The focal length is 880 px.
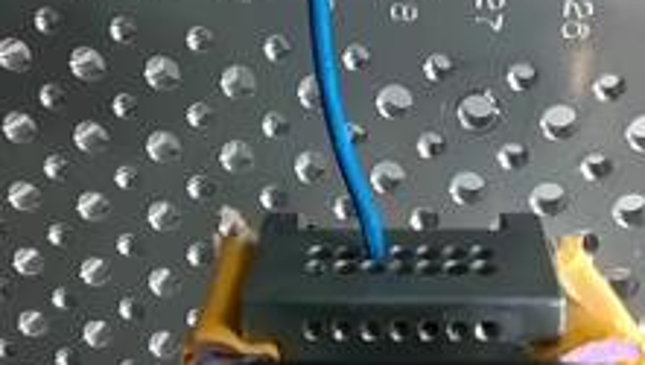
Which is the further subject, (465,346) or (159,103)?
(159,103)

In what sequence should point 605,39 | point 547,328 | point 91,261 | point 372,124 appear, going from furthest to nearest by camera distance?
point 91,261 > point 372,124 > point 605,39 > point 547,328

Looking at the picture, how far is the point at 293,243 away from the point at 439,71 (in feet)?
0.330

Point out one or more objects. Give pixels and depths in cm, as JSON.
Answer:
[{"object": "black connector", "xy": [407, 287], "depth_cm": 10.8}]

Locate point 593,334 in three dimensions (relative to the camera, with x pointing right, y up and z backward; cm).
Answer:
(3.3, -1.8, -10.6)

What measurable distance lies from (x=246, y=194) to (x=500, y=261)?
129mm

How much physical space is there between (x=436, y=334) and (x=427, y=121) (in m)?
0.112

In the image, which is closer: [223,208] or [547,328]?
[547,328]

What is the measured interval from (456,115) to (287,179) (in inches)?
1.87

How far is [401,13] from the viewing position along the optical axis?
0.205 meters

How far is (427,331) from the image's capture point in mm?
107

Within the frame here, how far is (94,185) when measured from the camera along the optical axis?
0.242 meters

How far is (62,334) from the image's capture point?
263 millimetres

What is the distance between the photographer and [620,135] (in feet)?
0.667

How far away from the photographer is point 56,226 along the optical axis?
0.822 feet

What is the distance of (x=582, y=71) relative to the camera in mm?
200

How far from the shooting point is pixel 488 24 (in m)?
0.201

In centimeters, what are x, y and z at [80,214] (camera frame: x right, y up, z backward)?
(-6.6, -0.9, -24.7)
